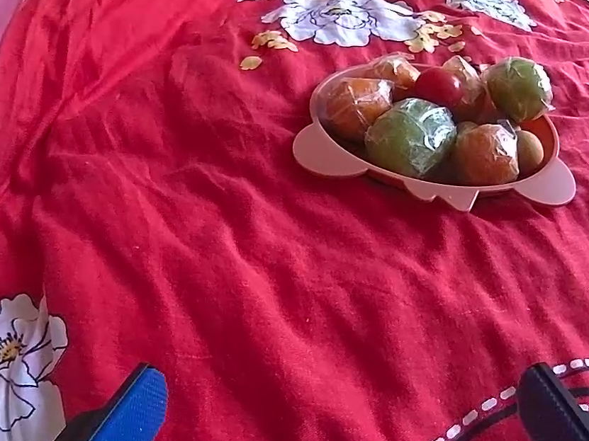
- gripper opening for the green fruit at (x=409, y=139) (mm): 44
- camera range to the red tomato at (x=436, y=84) (mm): 242
- 3D distance between the green fruit at (x=409, y=139) and the pink plate at (x=314, y=149) (mm): 50
